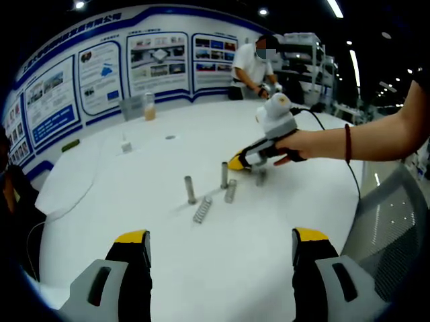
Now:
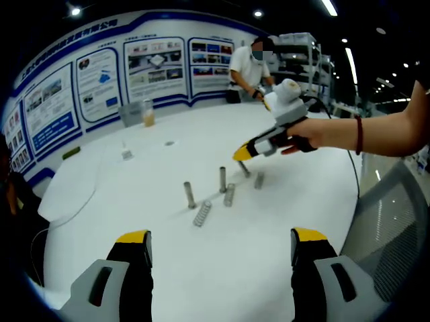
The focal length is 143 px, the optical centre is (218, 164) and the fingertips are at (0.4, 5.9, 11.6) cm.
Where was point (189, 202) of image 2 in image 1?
[189, 198]
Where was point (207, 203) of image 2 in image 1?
[207, 199]
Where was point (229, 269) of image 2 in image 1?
[229, 268]
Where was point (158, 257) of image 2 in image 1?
[157, 254]
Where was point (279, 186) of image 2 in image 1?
[281, 185]
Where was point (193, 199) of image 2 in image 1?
[193, 194]
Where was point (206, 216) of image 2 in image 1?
[206, 212]
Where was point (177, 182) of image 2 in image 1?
[176, 176]
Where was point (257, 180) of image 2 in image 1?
[259, 178]
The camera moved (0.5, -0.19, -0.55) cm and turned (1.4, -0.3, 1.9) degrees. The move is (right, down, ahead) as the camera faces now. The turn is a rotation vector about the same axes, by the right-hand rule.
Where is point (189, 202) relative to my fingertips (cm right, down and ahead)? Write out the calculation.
In image 1: (189, 198)
Lens distortion: small
With the camera's turn undone = (189, 198) rotated by (-1.4, 0.3, -1.9) degrees = (191, 203)
Parallax in x = 191 - 189 = 2 px, too small to triangulate
Estimated depth ≈ 25.3 cm
Right of the camera ≈ -5.4 cm
Down from the camera ≈ 7.2 cm
From the fingertips = (right, down, depth) - fingertips = (-5.4, 7.2, 25.3) - (0.4, 5.9, 11.6) = (-5.8, 1.3, 13.7) cm
Would the fingertips close on that exact spot? no
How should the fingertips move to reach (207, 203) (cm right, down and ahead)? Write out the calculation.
In image 1: (207, 199)
Lens distortion: small
With the camera's turn undone = (207, 199) rotated by (-1.4, 0.3, -1.9) degrees = (209, 203)
Parallax in x = 209 - 207 = 2 px, too small to triangulate
Estimated depth ≈ 26.0 cm
Right of the camera ≈ -2.1 cm
Down from the camera ≈ 7.4 cm
From the fingertips = (right, down, depth) - fingertips = (-2.1, 7.4, 26.0) - (0.4, 5.9, 11.6) = (-2.5, 1.5, 14.4) cm
Would the fingertips close on that exact spot? no
